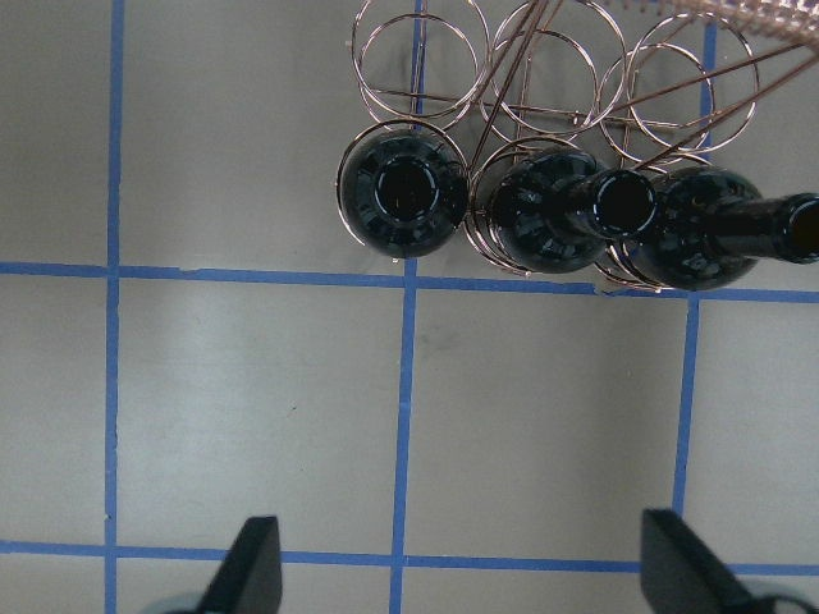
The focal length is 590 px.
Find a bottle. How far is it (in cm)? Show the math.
Location: (714, 224)
Edges: (721, 169), (721, 285)
Size in the image = 285 - 169 = 116 px
True size ≈ 6.3 cm
Distance from the camera = focal length · true size / size in the image = 590 · 6.3 / 116 = 32.0 cm
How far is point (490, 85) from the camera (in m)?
0.482
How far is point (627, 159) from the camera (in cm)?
48.4
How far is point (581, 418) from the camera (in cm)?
50.2
